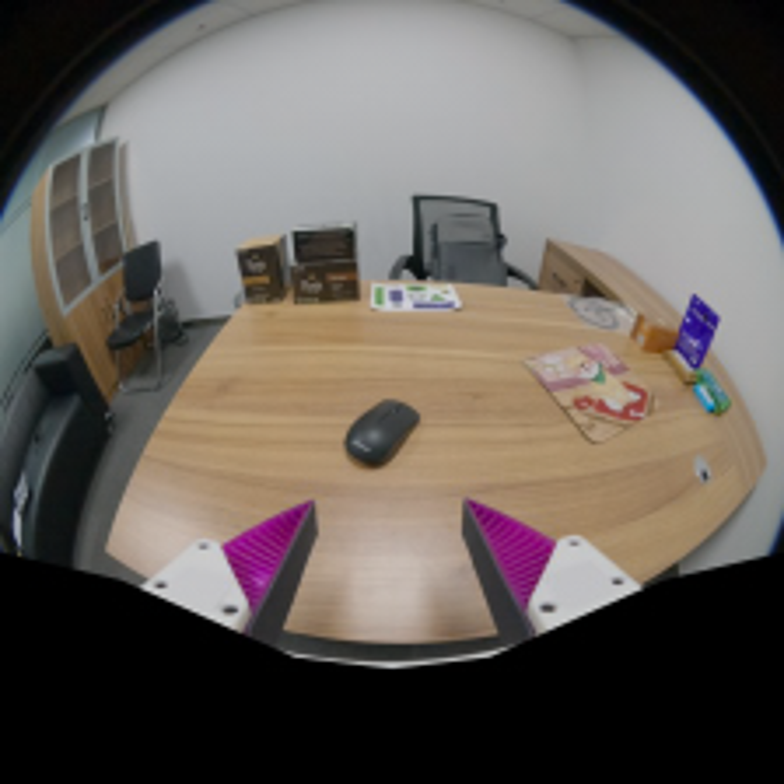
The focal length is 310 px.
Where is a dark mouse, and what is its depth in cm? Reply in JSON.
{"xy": [372, 439], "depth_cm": 34.6}
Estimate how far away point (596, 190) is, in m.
1.247
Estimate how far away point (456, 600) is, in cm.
23.5
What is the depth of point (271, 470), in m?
0.341
